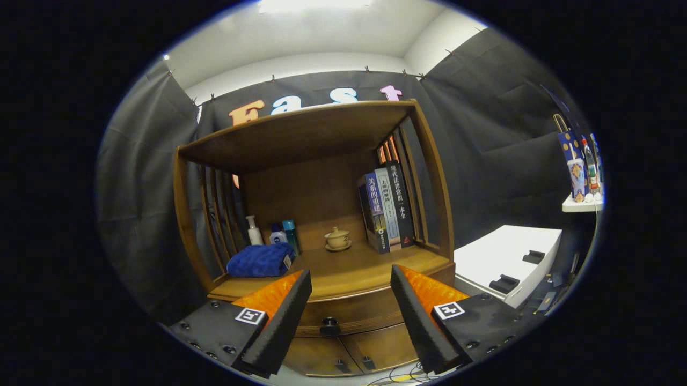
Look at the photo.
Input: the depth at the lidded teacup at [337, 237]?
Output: 548 mm
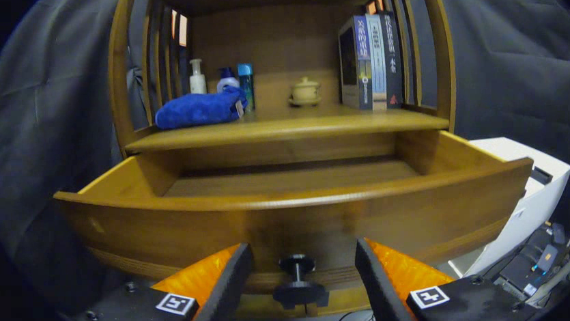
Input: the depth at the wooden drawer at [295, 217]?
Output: 146 mm
